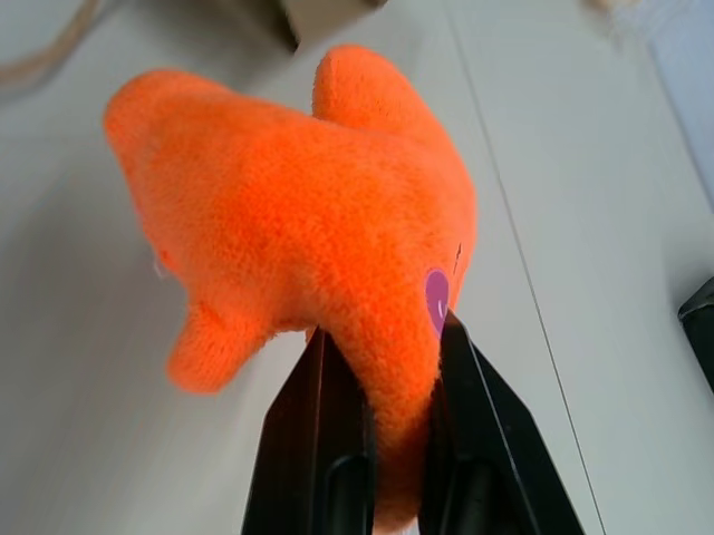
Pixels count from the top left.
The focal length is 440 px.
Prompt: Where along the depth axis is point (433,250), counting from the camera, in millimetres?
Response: around 74 mm

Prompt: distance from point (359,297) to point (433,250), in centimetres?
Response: around 1.7 cm

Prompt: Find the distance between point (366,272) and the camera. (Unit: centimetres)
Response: around 6.5 cm

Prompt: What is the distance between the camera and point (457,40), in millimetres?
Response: around 379 mm

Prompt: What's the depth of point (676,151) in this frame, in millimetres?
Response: around 611 mm

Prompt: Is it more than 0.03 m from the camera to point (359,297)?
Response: yes

